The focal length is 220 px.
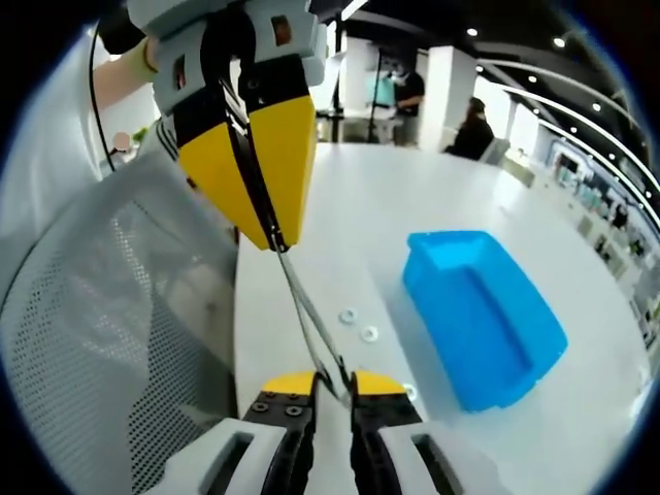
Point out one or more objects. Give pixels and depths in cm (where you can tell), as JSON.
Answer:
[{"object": "grey mesh chair", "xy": [113, 310]}, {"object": "blue container", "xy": [480, 315], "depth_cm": 19.0}]

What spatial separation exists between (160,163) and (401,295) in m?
0.277

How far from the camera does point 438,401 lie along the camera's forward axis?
0.132 meters

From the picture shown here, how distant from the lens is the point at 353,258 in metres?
0.246

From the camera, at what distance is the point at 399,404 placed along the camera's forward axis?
0.222 ft

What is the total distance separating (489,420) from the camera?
0.111 meters

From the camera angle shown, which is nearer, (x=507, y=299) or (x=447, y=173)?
(x=507, y=299)

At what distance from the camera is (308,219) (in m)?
0.301

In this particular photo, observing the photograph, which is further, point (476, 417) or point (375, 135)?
point (375, 135)

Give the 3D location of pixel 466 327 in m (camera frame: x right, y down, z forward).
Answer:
(0.094, 0.045, 0.128)

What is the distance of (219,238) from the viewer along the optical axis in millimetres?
228

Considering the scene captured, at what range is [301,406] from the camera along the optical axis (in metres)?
0.063

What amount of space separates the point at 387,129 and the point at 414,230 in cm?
228.3

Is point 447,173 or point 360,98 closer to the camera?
point 447,173

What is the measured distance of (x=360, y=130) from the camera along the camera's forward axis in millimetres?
2271

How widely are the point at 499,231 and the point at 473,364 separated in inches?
13.11

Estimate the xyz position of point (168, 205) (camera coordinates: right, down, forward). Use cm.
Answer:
(-15.9, -5.6, 16.3)

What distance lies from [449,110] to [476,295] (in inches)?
144.35
